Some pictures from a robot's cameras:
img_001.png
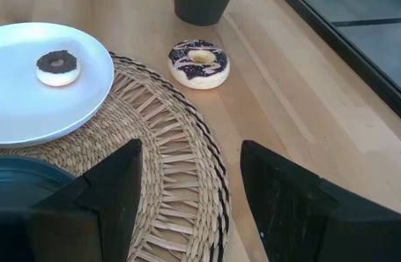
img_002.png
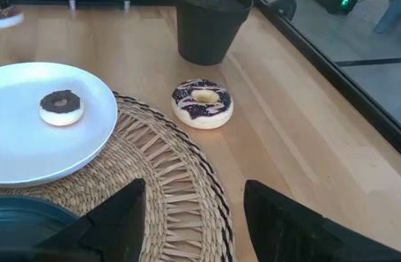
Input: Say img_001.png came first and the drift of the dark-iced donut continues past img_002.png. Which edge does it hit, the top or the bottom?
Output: the bottom
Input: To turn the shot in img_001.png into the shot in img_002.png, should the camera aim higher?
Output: yes
